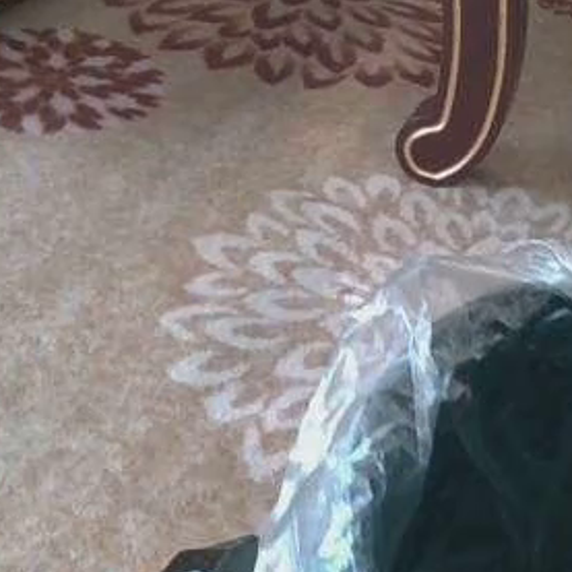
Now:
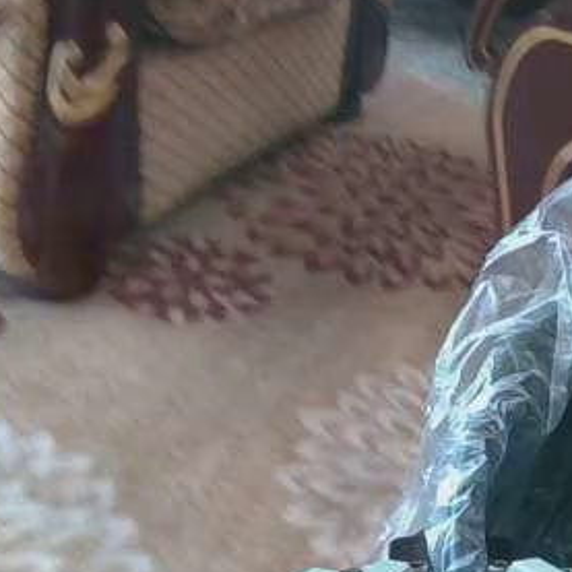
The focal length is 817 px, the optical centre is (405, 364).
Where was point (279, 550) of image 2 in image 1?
[161, 417]
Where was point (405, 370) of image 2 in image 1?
[334, 183]
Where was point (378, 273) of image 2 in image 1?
[300, 68]
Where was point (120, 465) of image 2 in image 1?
out of view
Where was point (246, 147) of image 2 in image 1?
out of view
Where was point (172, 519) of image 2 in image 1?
[12, 384]
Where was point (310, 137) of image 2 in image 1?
out of view
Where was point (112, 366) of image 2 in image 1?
out of view
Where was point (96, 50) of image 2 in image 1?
out of view
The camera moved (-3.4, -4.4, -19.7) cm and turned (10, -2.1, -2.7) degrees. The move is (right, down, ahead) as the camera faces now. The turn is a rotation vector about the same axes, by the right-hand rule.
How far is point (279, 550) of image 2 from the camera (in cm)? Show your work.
Same point in image 1: (161, 417)
Lens distortion: small
Corrected for the turn = (161, 417) rotated by (-10, 2.1, 2.7) degrees = (182, 551)
Shift in x = 182 - 279 = -97 px
Pixels from centre = 182 - 405 = -223 px
Depth = (focal length · move right - pixels from centre · move ahead) / shift = (817 · (-3.4) - (-223) · (-19.7)) / (-97) = (-2777.8 - 4393.1) / (-97) = -7170.9 / (-97) = 73.9 cm
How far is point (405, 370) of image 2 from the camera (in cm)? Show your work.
Same point in image 1: (334, 183)
Lens distortion: small
Corrected for the turn = (334, 183) rotated by (-10, 2.1, 2.7) degrees = (371, 326)
Shift in y = 326 - 370 = -44 px
Pixels from centre = 326 - 364 = -38 px
Depth = (focal length · move down - pixels from centre · move ahead) / shift = (817 · (-4.4) - (-38) · (-19.7)) / (-44) = (-3594.8 - 748.6) / (-44) = -4343.4 / (-44) = 98.7 cm
